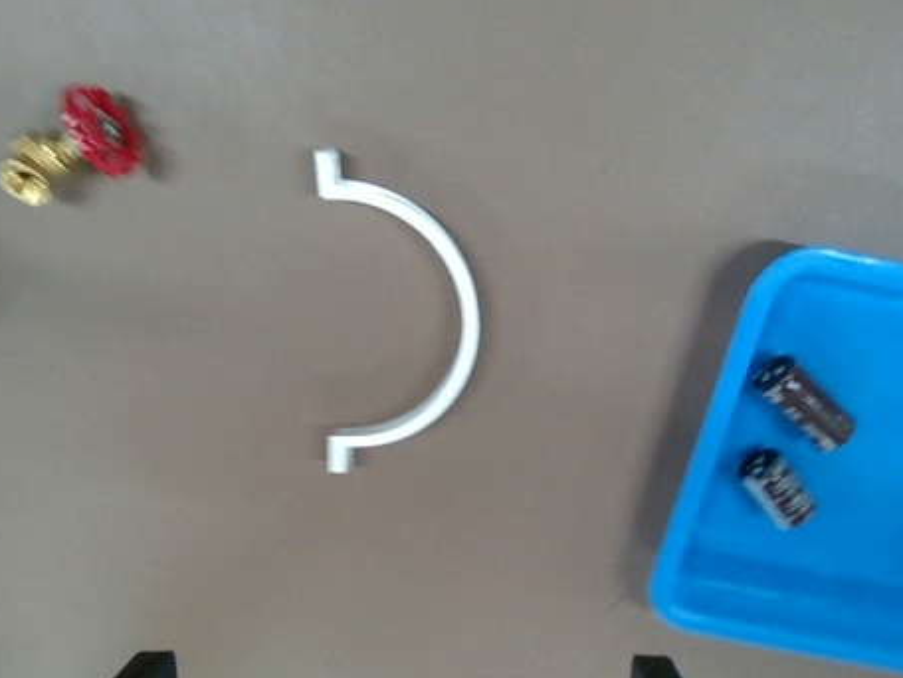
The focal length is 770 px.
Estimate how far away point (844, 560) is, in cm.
53.2
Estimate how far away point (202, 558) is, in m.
0.551
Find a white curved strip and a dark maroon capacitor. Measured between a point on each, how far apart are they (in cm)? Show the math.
White curved strip: pixel (333, 187), depth ~ 43.4 cm
Dark maroon capacitor: pixel (783, 381), depth ~ 45.4 cm
Difference across the image ~ 28.5 cm
Depth difference = 45.4 - 43.4 = 2.0 cm
Total distance = sqrt(difference across the image**2 + depth difference**2) = sqrt(28.5**2 + 2.0**2) = 28.6 cm
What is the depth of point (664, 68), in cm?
42.7
